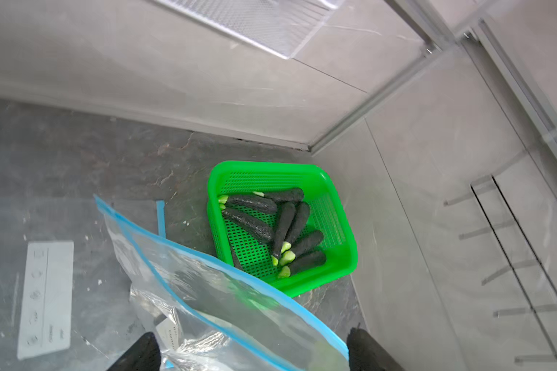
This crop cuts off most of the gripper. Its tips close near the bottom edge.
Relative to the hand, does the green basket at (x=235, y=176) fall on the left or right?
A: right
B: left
B: left
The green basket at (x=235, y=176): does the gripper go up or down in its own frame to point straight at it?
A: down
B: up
A: down
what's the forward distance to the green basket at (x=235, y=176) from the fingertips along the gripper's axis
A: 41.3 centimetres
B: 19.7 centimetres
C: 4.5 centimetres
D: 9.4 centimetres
A: 41.3 centimetres
